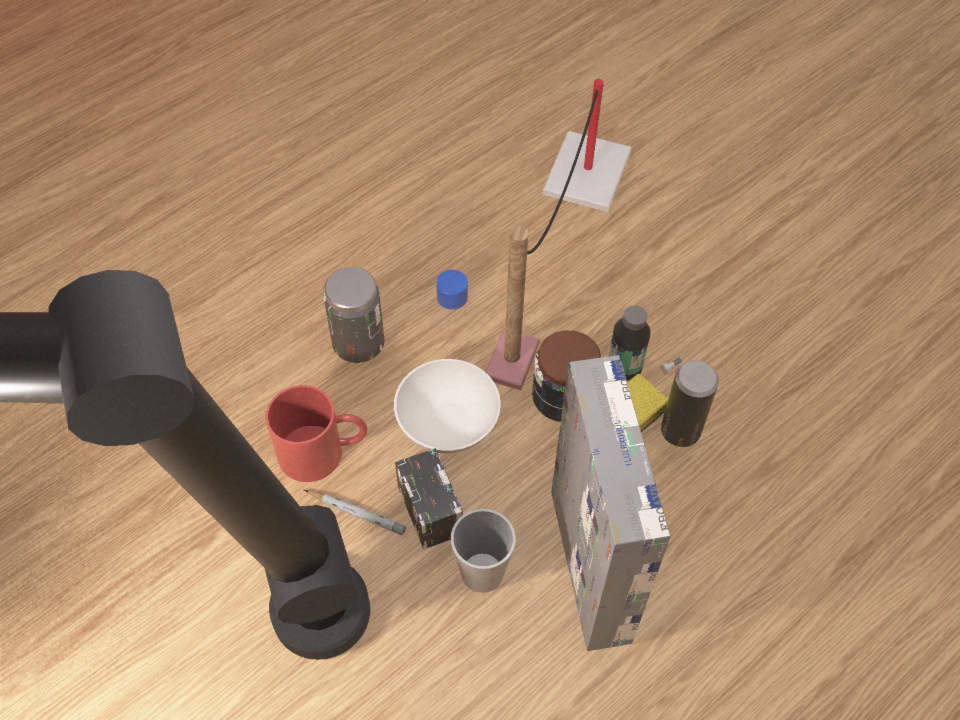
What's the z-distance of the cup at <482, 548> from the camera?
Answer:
Roughly 1.37 meters.
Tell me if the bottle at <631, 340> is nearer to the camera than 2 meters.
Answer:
Yes
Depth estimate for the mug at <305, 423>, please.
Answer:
It's roughly 1.47 meters from the lens.
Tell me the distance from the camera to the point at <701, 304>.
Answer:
Roughly 1.59 meters from the viewpoint.
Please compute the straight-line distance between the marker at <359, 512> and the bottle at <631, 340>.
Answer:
~0.41 meters
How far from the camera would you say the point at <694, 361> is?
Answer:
I'd estimate 1.38 meters.
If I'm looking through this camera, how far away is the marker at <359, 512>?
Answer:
Depth: 1.40 meters.
